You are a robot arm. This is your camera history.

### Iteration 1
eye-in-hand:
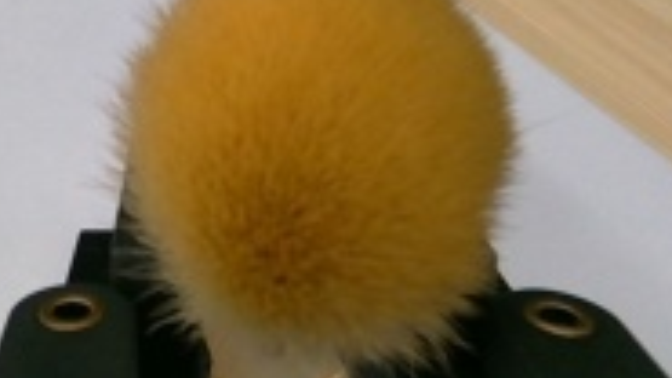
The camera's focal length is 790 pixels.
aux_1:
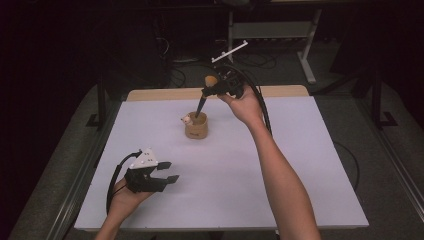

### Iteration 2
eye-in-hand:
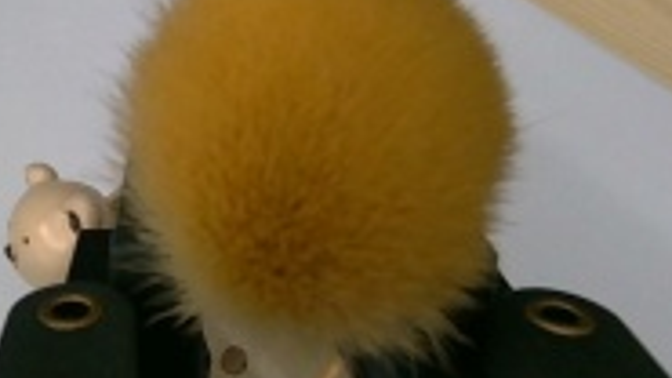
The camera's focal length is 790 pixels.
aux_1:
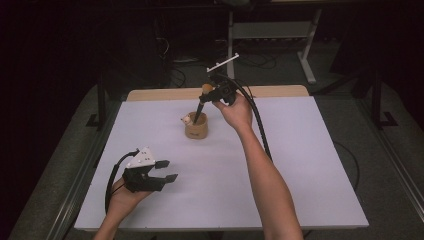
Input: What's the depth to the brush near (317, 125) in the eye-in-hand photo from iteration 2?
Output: Around 0.064 meters.
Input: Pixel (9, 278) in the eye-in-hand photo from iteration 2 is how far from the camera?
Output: The depth is 0.277 meters.
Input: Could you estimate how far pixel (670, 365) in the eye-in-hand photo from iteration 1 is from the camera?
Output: Roughly 0.319 meters.
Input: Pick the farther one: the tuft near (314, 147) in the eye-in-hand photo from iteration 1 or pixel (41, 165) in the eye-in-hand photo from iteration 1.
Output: Pixel (41, 165) in the eye-in-hand photo from iteration 1 is more distant.
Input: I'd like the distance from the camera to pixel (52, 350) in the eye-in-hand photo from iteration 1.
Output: About 0.065 meters from the camera.
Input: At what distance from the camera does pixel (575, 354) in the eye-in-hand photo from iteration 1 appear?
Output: Somewhere near 0.072 meters.
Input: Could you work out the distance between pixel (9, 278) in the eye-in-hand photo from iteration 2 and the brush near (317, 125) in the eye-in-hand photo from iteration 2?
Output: Approximately 0.247 meters.
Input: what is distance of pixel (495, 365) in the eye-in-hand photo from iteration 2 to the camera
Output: I'd estimate 0.075 meters.
